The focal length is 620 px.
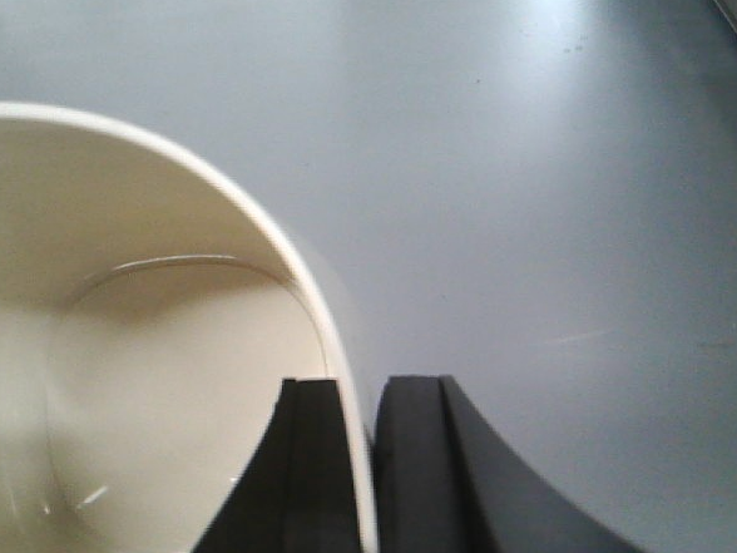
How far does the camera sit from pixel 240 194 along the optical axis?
0.16 meters

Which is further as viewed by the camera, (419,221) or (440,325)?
(419,221)

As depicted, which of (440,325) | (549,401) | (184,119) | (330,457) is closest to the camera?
(330,457)

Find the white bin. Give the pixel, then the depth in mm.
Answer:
(129, 388), 176 mm

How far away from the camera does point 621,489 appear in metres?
1.02

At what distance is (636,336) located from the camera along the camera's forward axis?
3.818 ft

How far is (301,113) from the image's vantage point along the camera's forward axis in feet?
5.57

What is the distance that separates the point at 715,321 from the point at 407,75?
1.01 m

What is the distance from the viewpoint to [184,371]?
17.7 cm

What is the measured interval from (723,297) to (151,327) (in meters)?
1.24

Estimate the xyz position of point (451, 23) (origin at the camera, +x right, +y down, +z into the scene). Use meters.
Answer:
(0.251, -0.765, 1.852)

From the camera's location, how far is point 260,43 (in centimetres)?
193.5

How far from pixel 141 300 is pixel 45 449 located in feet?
0.15

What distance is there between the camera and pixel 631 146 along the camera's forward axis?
144.6 centimetres

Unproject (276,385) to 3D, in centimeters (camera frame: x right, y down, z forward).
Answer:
(-2.6, 3.0, 17.4)

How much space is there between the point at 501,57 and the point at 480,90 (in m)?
0.16

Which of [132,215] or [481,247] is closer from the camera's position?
[132,215]

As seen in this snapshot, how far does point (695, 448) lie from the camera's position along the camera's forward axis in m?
1.04
